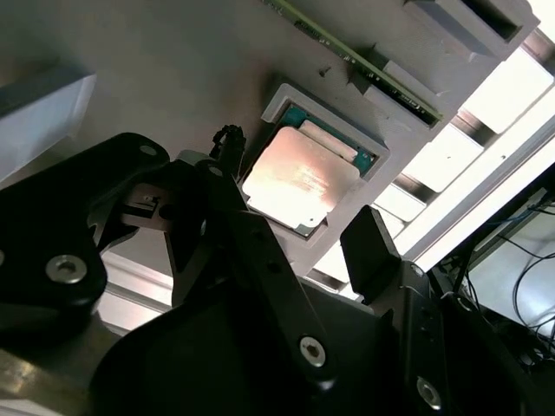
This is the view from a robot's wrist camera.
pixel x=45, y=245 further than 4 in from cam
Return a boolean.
false
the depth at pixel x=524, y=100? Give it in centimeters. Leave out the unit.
15.7
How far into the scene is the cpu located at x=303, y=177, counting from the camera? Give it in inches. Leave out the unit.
6.0
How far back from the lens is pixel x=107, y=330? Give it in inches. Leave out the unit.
2.6
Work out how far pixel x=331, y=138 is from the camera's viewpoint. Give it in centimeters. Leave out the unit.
14.6
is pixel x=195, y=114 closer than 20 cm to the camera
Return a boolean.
true
